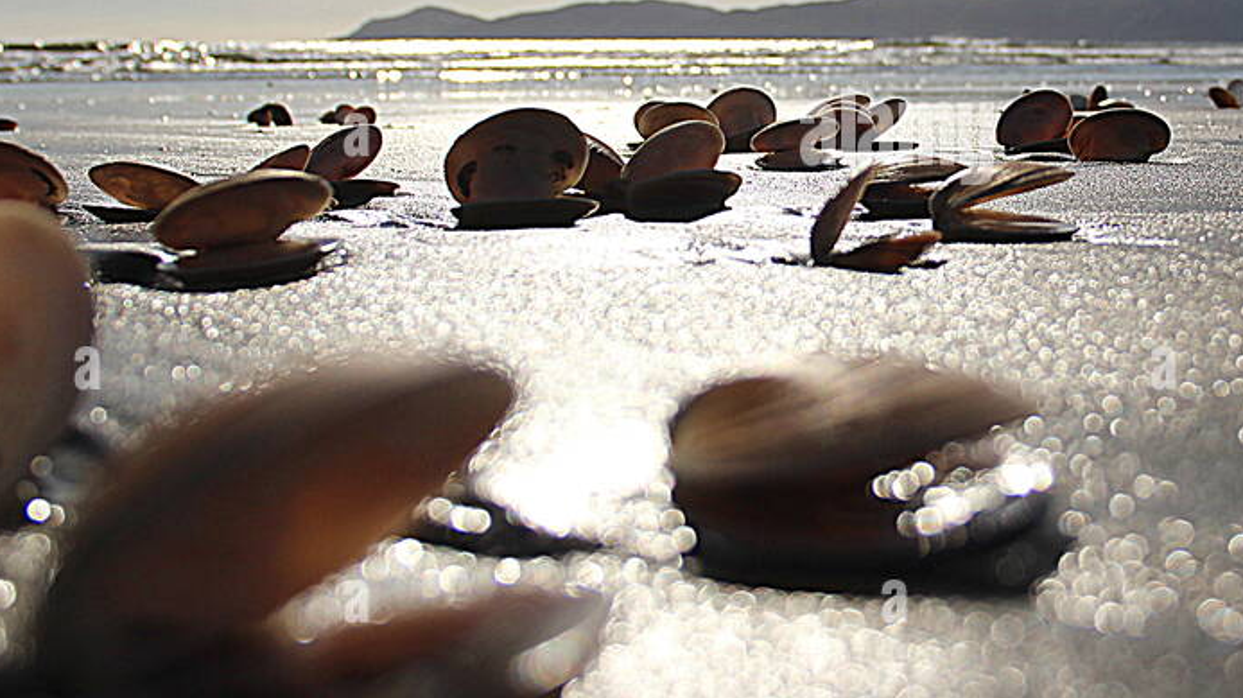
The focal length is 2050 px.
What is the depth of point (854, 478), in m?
0.256
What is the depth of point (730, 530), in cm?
24.9
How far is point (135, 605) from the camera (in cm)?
19.9
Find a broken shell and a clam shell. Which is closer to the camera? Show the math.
Broken shell: pixel (849, 471), depth ≈ 25.5 cm
Clam shell: pixel (260, 497), depth ≈ 20.6 cm
Depths: 20.6 < 25.5
Answer: clam shell
